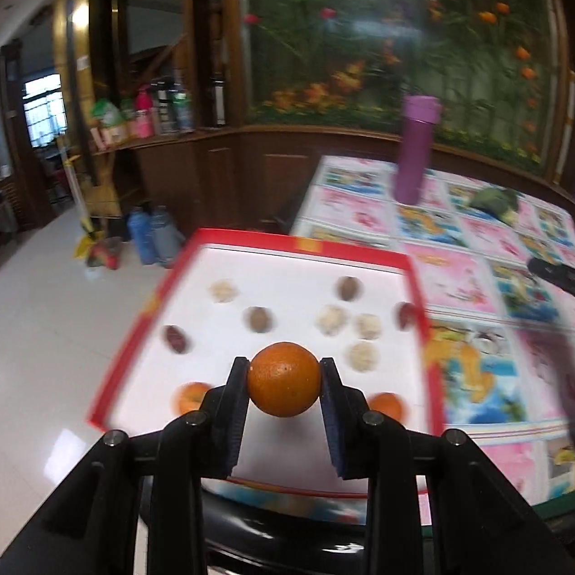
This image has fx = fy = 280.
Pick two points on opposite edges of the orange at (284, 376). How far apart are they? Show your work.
Actual span ≈ 3.0 cm
Edges: (284, 342), (284, 417)
Span in pixels = 417 - 342 = 75 px
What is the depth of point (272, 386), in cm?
10.0
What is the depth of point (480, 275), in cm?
33.1
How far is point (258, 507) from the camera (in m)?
0.152
